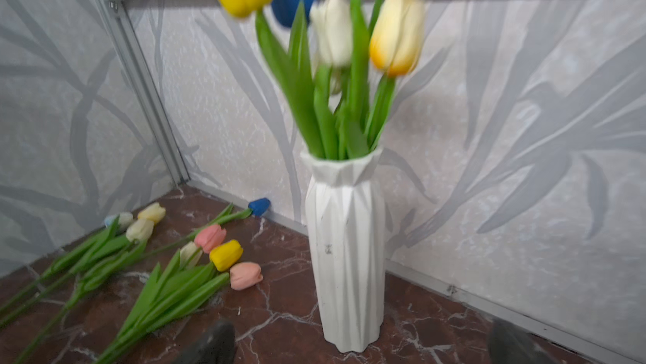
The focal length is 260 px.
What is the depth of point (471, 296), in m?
0.394
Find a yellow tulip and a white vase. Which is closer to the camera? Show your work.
Yellow tulip: pixel (397, 38), depth ≈ 15.9 cm
White vase: pixel (346, 215), depth ≈ 22.1 cm
Compare the depths: 15.9 < 22.1
Closer: yellow tulip
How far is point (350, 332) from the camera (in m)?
0.301
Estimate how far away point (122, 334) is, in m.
0.325
